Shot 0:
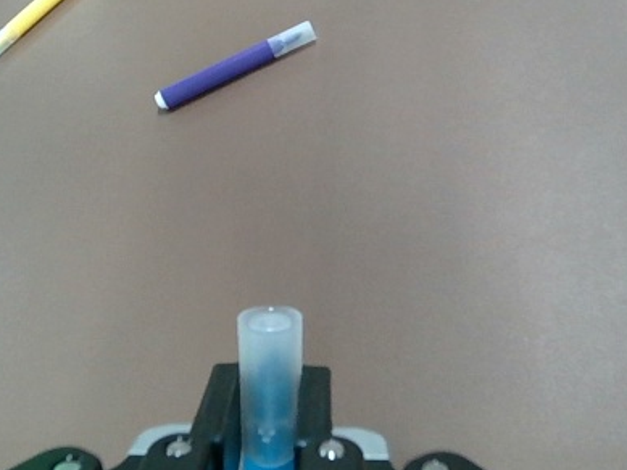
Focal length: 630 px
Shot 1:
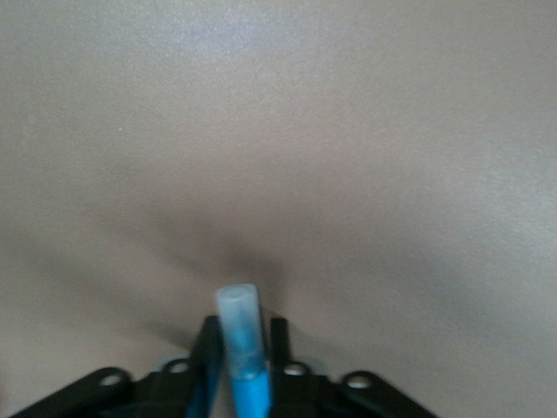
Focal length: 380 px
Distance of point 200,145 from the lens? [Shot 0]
448 mm.

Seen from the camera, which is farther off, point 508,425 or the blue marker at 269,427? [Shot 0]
Point 508,425.

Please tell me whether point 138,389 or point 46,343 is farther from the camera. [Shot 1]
Point 46,343.

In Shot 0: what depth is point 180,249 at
408 mm.

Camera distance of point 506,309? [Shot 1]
155 mm.

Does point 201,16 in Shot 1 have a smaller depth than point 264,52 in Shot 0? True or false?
True.

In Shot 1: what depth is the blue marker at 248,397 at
151 mm.

